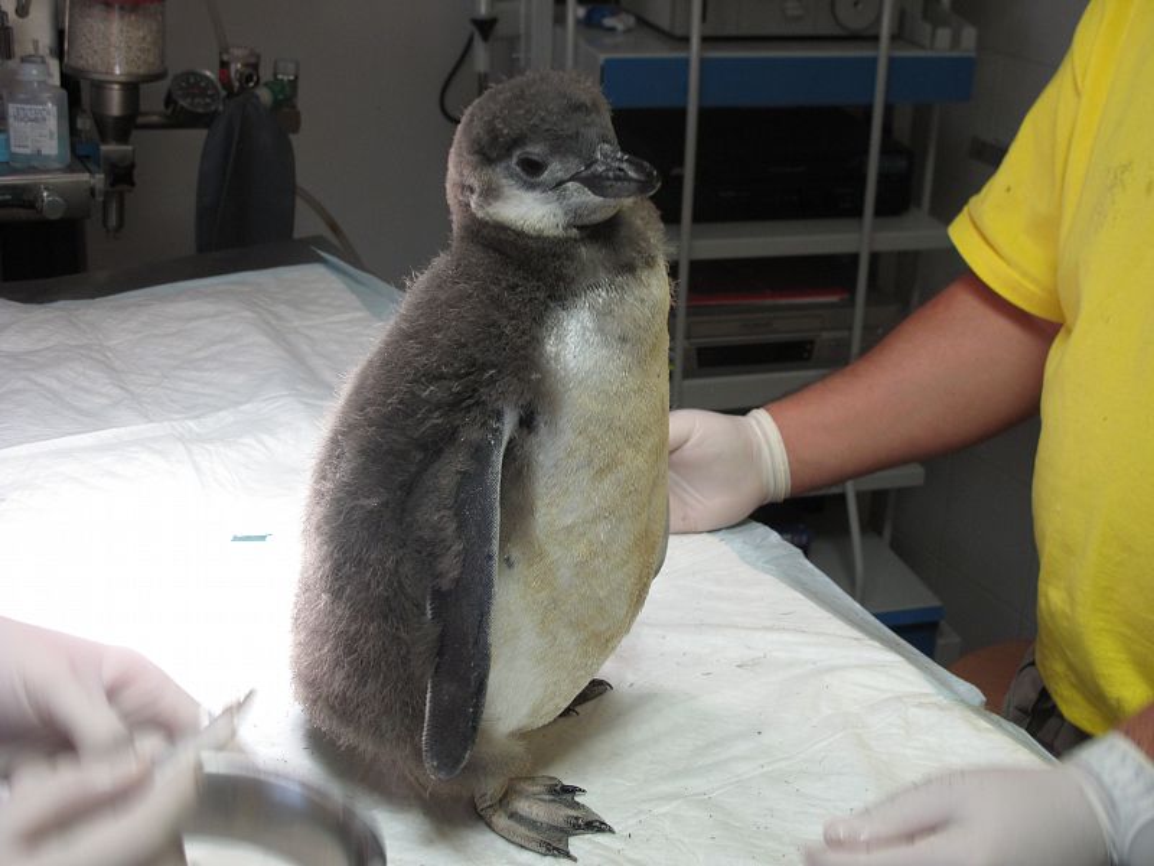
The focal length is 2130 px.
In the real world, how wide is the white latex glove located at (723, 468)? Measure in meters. 0.11
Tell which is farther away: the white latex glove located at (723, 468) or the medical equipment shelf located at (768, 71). medical equipment shelf
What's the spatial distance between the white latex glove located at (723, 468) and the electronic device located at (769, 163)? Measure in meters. 0.82
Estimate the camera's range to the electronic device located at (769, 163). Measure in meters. 2.58
